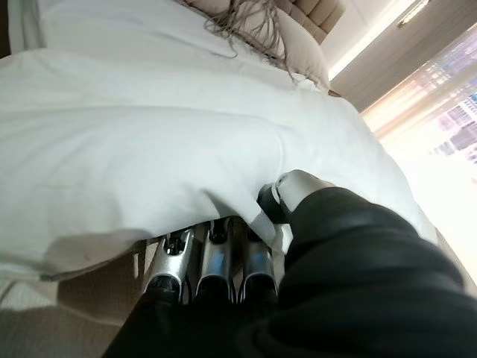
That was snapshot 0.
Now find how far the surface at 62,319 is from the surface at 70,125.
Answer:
approx 7.7 in
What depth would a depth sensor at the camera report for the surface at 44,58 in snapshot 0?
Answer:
Around 12.0 in.
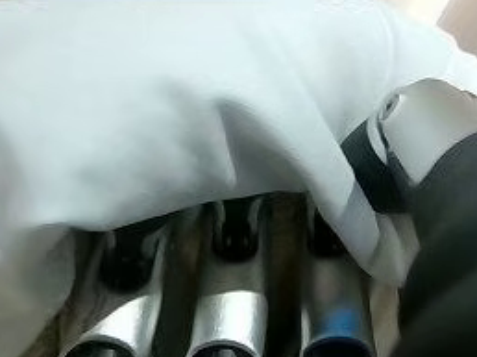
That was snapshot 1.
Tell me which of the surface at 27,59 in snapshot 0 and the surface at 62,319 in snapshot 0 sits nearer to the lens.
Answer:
Should be the surface at 62,319 in snapshot 0.
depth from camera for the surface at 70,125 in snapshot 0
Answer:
I'd say 10.1 in.
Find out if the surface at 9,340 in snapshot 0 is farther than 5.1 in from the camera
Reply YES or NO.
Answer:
YES
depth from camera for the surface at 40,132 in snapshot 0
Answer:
It's about 9.5 in away.
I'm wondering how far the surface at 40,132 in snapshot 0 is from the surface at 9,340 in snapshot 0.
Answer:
Estimated: 7.5 in.
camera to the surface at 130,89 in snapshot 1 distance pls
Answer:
It's about 4.0 in away.
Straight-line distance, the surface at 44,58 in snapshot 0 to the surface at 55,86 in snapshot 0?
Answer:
Close to 3.2 in.
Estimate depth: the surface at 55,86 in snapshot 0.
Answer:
The surface at 55,86 in snapshot 0 sits about 10.6 in away.
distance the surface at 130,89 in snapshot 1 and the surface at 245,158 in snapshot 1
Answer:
The distance is about 0.9 in.
